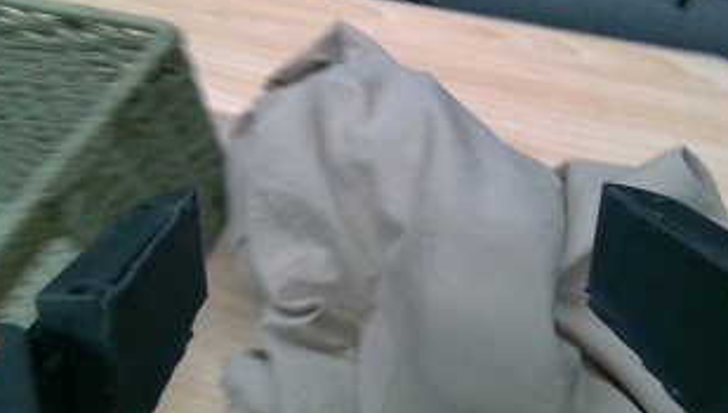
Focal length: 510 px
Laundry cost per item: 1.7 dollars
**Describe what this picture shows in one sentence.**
A gripper's two dark jaws are spread around a crumpled grey-beige cloth on a light wooden surface, with a green woven-looking basket to the left.

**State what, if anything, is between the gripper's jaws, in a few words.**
Crumpled fabric

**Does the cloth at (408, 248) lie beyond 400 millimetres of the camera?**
no

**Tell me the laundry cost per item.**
The laundry cost is 1.7 dollars per item.

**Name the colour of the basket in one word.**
Green

